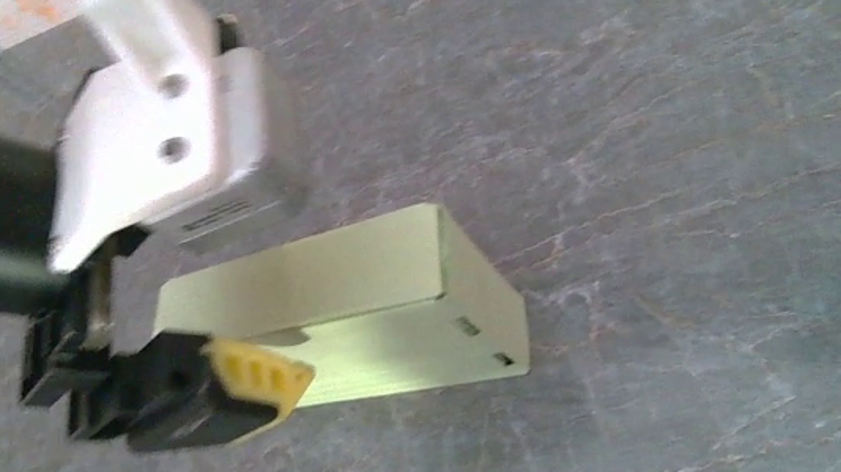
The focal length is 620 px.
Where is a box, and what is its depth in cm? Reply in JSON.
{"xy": [370, 323], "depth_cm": 24.2}
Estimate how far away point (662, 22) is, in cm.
32.2
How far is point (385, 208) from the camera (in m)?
0.378
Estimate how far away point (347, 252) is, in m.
0.247
